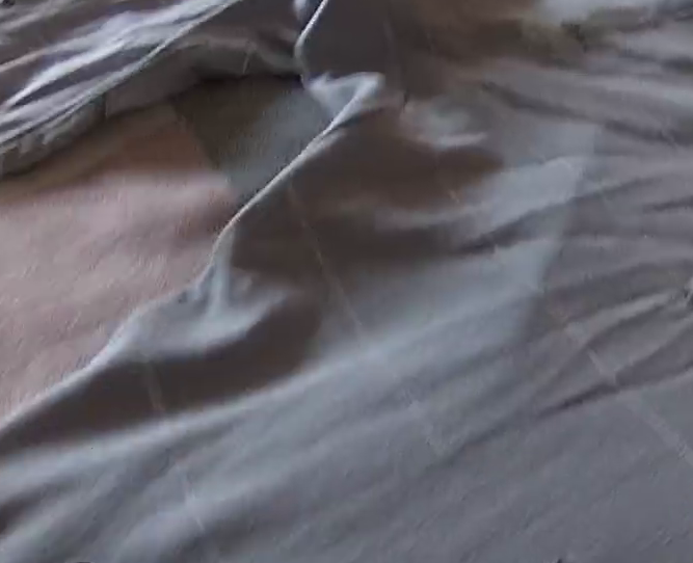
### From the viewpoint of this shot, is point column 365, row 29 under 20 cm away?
Nope.

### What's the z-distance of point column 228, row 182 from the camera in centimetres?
24.2 cm.

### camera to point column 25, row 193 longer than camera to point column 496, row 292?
Yep.

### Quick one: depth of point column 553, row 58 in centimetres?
27.7 cm.

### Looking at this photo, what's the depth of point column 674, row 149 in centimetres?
24.9 cm.

